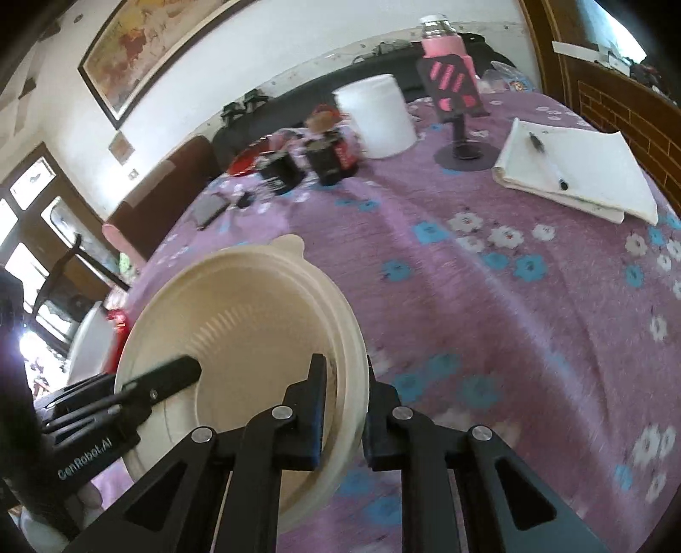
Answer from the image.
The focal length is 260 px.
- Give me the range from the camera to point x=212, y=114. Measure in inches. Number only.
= 54.0
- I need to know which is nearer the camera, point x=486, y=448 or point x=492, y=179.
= point x=486, y=448
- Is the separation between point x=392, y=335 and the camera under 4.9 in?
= nope
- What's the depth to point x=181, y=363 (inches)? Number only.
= 5.3
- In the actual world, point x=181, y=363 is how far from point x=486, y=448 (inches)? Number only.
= 6.3
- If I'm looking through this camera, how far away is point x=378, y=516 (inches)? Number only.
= 3.8
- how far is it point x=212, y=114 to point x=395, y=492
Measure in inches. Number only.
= 81.7
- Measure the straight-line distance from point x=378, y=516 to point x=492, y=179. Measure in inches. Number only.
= 11.2
